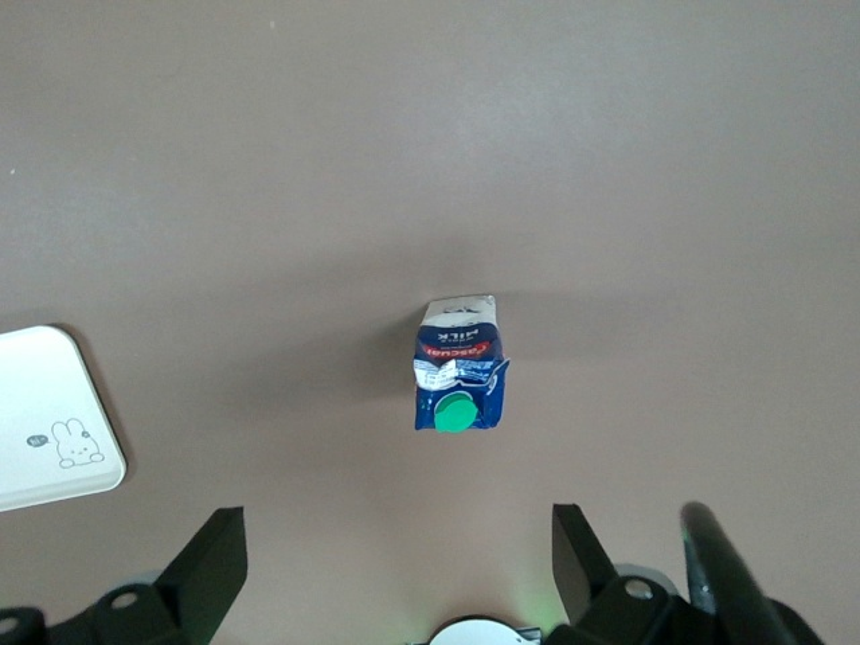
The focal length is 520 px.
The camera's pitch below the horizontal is 74 deg.
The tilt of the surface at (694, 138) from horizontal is 0 deg.
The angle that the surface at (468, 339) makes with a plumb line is 8 deg.
